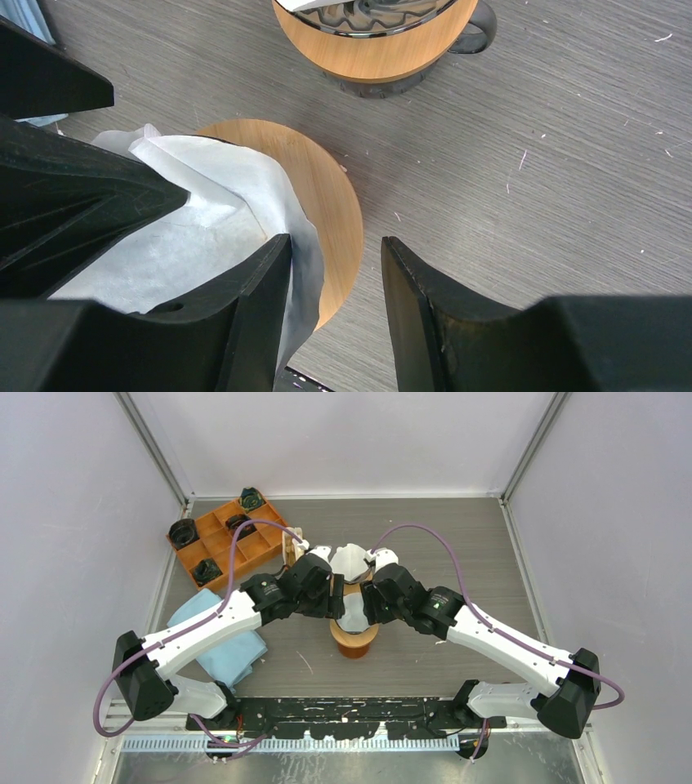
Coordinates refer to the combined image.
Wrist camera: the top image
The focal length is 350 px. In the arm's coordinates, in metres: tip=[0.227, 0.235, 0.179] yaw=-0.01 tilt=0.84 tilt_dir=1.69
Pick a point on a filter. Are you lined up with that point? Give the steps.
Filter: pixel (204, 220)
Going straight down, the gripper lands at: (342, 234)
Gap right in the image ≈ -0.055 m
Gap up in the image ≈ 0.008 m
Image right, in the arm's axes = (cos(yaw), sin(yaw)) = (cos(-0.01), sin(-0.01)) = (1.000, -0.010)
Image up, in the arm's axes = (-sin(yaw), cos(yaw)) = (0.010, 1.000)
Move = gap right × image right + gap up × image up = -0.055 × (1.000, -0.010) + 0.008 × (0.010, 1.000) = (-0.055, 0.009) m
Target = tip + move = (0.227, 0.235) + (-0.055, 0.009) = (0.172, 0.244) m
Length of the move = √((-0.055)² + 0.009²) = 0.056 m
Lined up (within 0.02 m)? 0.056 ≥ 0.02, so no
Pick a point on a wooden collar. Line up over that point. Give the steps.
Wooden collar: pixel (375, 49)
Going straight down, the gripper lands at: (342, 234)
Gap right in the image ≈ 0.015 m
Gap up in the image ≈ 0.100 m
Image right, in the arm's axes = (cos(yaw), sin(yaw)) = (cos(-0.01), sin(-0.01)) = (1.000, -0.010)
Image up, in the arm's axes = (-sin(yaw), cos(yaw)) = (0.010, 1.000)
Move = gap right × image right + gap up × image up = 0.015 × (1.000, -0.010) + 0.100 × (0.010, 1.000) = (0.016, 0.100) m
Target = tip + move = (0.227, 0.235) + (0.016, 0.100) = (0.243, 0.335) m
Length of the move = √(0.016² + 0.100²) = 0.101 m
Lined up before moving (within 0.02 m)? 0.101 ≥ 0.02, so no
